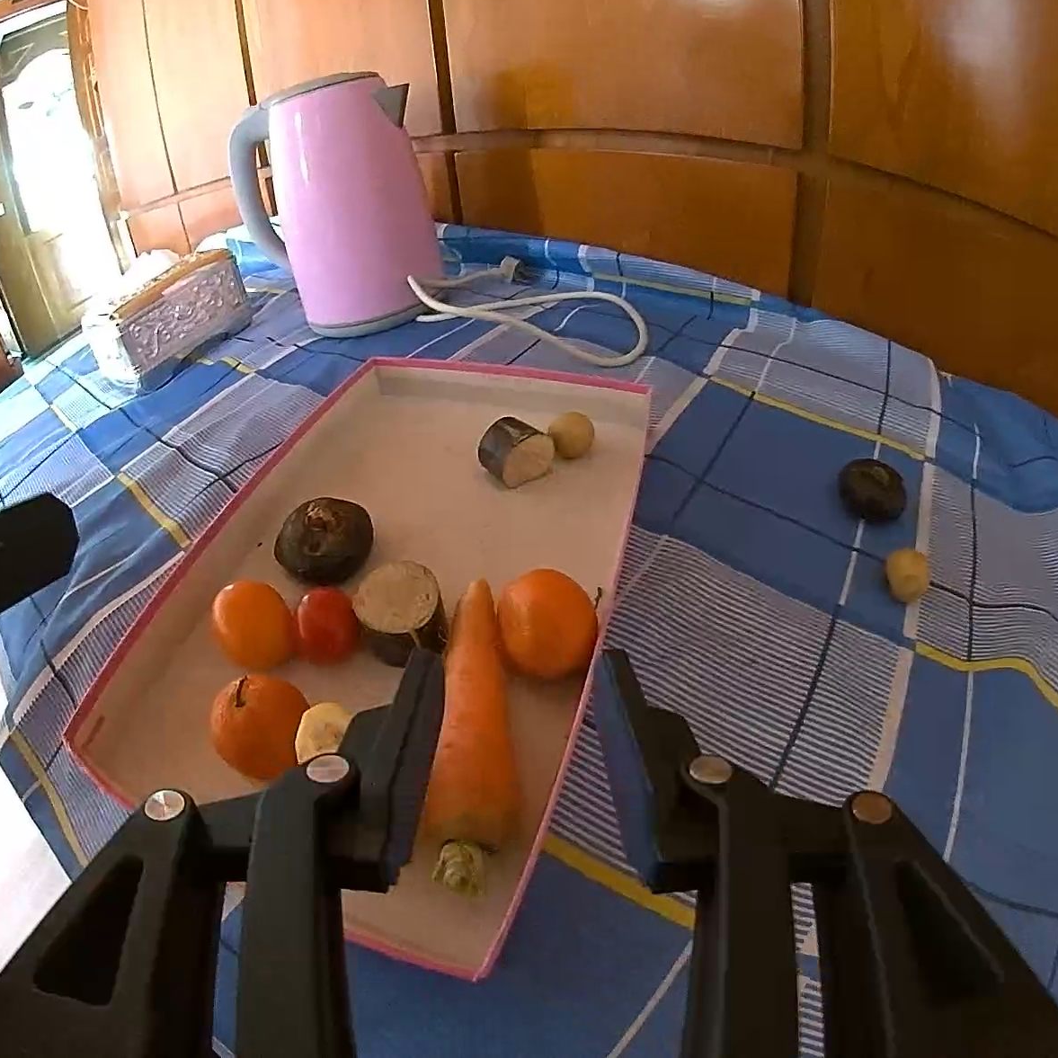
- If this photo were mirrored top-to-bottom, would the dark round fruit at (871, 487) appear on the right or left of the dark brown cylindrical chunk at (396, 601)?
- Right.
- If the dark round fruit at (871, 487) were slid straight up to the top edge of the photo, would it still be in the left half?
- No.
